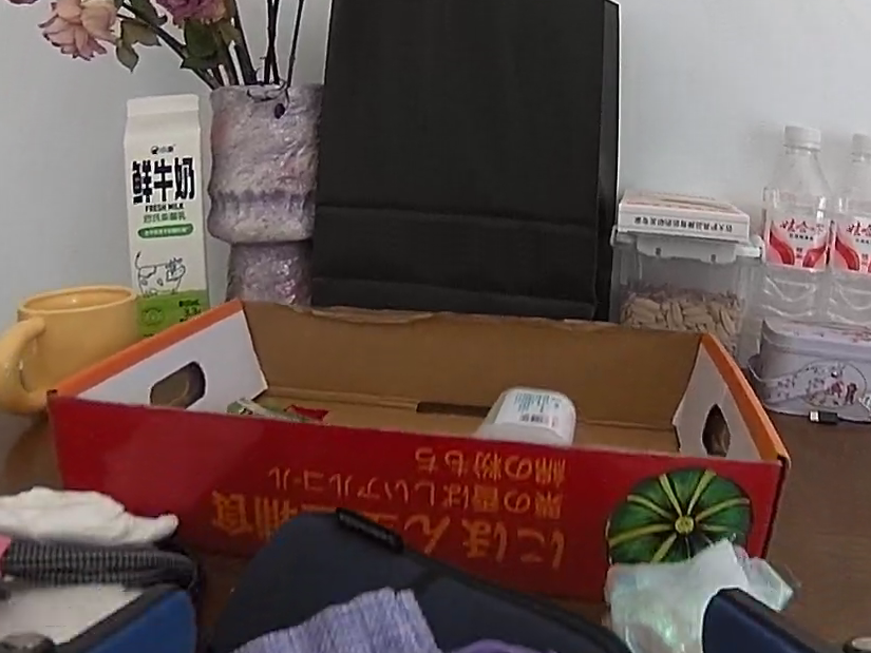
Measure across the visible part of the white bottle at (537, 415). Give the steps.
Physical size: about 4.2 cm
Edge pixels: (487, 412), (576, 419)
Size in the image = sqrt((576 - 487)^2 + (419 - 412)^2) = 89 px
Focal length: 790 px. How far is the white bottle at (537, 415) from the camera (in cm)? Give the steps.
Depth = focal length * physical size / size in the image = 790 * 4.2 / 89 = 37.3 cm
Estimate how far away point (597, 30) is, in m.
0.556
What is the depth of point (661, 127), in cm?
67.4
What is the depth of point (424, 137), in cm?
64.1
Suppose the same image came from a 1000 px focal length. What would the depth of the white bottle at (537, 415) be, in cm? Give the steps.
Depth = focal length * physical size / size in the image = 1000 * 4.2 / 89 = 47.2 cm
